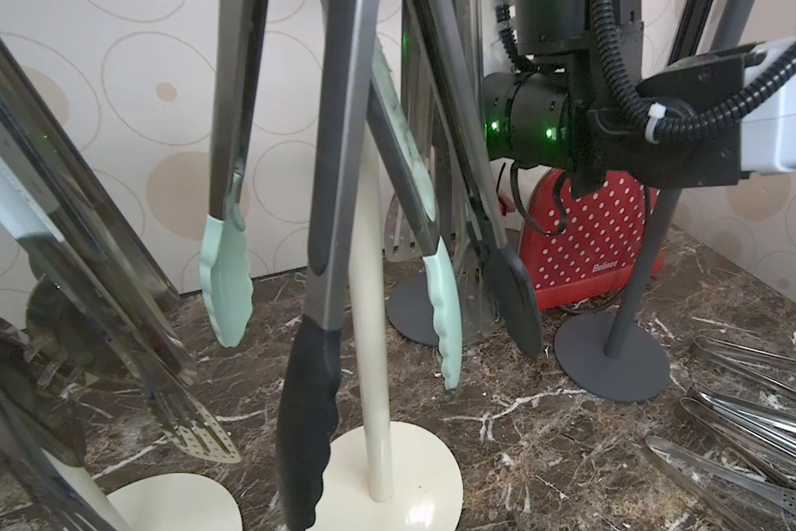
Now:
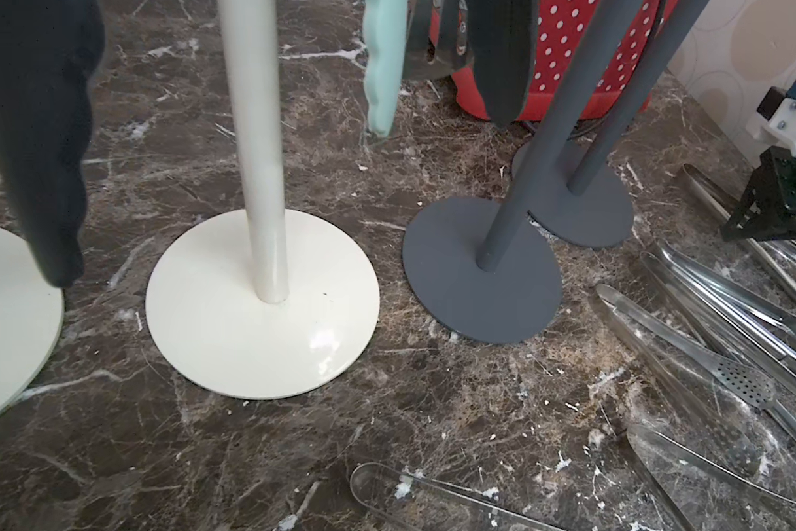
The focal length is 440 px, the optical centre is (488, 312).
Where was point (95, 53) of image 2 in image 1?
[335, 425]
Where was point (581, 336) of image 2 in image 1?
[641, 488]
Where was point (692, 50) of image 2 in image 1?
[696, 205]
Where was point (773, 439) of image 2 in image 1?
out of view
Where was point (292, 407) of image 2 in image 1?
out of view
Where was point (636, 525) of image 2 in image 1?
out of view
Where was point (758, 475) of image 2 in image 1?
out of view
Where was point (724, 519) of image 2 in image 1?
out of view
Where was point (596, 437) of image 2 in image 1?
out of view
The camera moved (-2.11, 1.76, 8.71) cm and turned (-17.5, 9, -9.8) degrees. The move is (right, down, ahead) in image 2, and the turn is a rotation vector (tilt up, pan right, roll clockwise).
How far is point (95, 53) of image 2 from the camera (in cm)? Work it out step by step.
In image 1: (335, 425)
Lens distortion: small, but non-square pixels can throw off triangulation
Depth ≈ 7.4 cm
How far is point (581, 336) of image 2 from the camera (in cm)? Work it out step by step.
In image 1: (641, 488)
Lens distortion: small, but non-square pixels can throw off triangulation
Depth ≈ 36.8 cm
